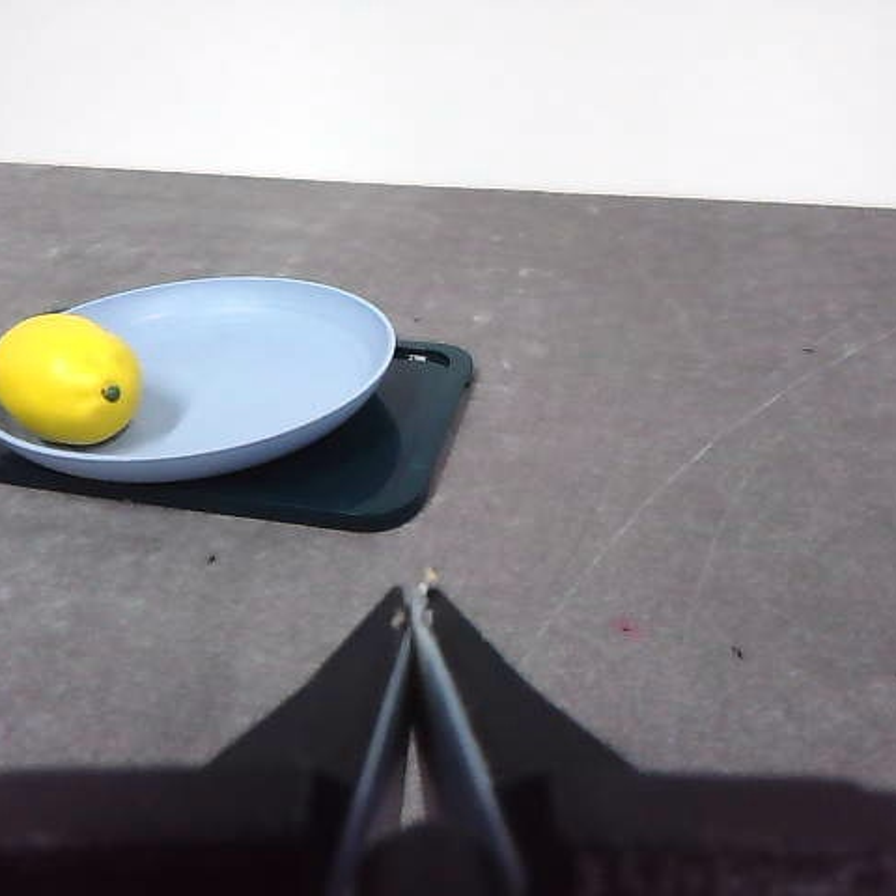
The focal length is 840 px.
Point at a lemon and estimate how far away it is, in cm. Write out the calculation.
Location: (66, 378)
Opposite edges: (1, 339), (131, 419)
Size in the image = √((131 - 1)² + (419 - 339)²) = 153 px
True size ≈ 6.5 cm
Depth = focal length · true size / size in the image = 840 · 6.5 / 153 = 35.7 cm
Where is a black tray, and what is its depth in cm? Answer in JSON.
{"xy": [364, 480], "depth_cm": 36.5}
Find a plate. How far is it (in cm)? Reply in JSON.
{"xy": [260, 364], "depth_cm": 45.1}
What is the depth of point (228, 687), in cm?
27.8
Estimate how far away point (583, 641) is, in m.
0.29
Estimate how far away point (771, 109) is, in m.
0.68
